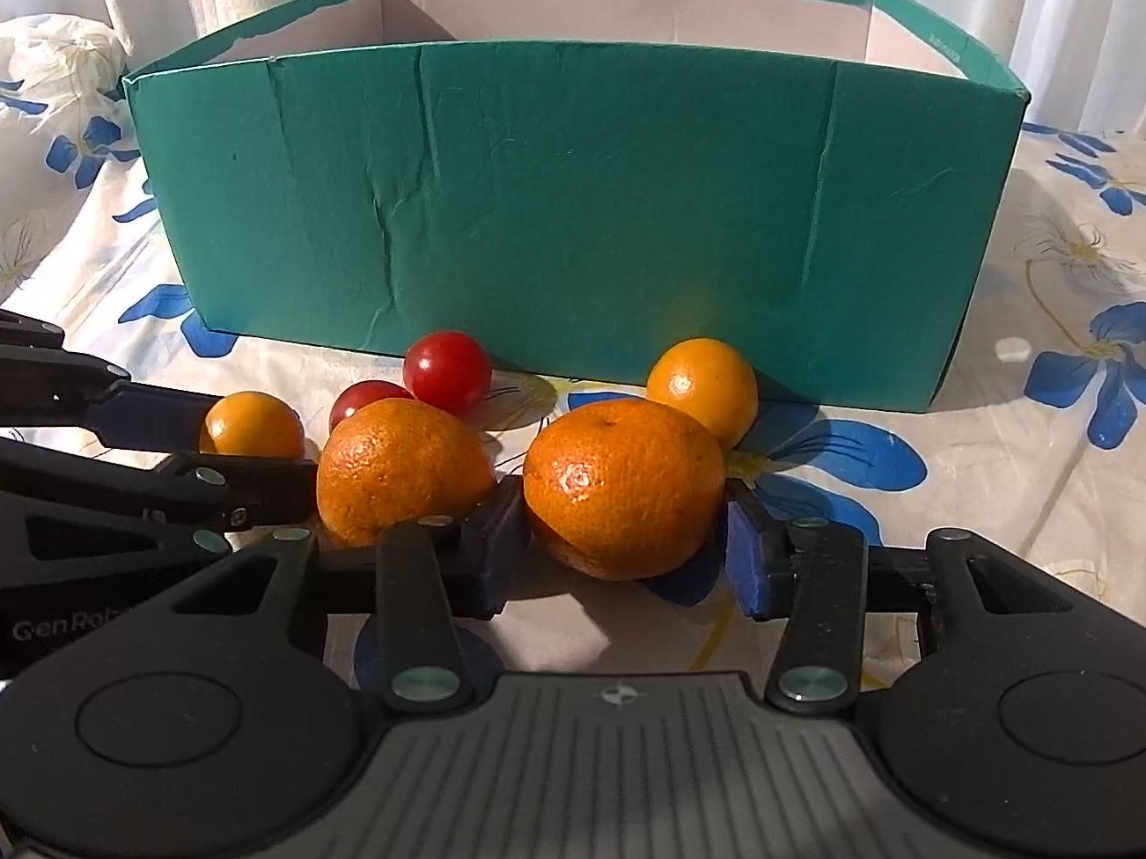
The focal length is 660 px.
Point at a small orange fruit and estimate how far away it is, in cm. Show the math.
Location: (622, 481)
Opposite edges: (524, 489), (723, 489)
Span in pixels = 723 - 524 = 199 px
Actual span ~ 3.9 cm
Distance = focal length * actual span / span in pixels = 660 * 3.9 / 199 = 12.9 cm
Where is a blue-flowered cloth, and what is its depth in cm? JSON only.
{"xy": [1121, 418], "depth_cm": 18.9}
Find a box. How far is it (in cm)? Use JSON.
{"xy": [584, 164], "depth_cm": 15.9}
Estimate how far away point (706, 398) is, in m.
0.168
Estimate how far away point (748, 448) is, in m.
0.186
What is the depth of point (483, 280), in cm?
18.7
